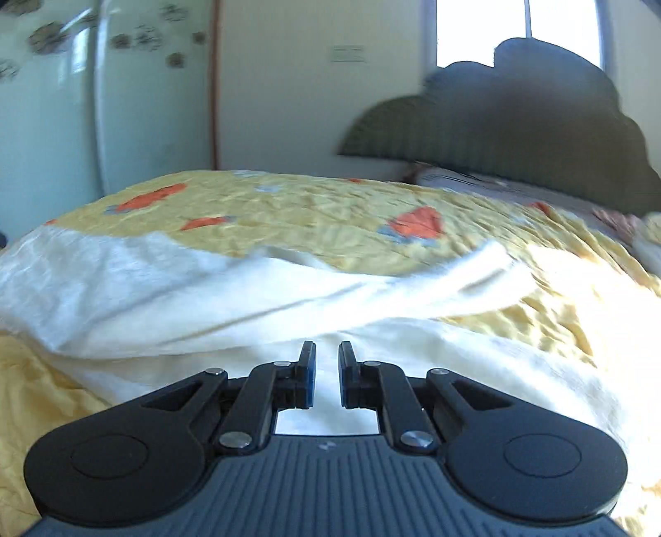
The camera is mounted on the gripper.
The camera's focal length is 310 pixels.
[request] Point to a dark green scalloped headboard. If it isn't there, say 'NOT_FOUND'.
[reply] x=516, y=123
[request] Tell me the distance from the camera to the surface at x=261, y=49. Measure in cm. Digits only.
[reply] 130.8
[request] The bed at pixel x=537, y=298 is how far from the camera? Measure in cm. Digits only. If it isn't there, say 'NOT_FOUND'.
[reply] 31.4
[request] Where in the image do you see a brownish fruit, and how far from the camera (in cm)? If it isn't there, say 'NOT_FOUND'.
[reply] NOT_FOUND
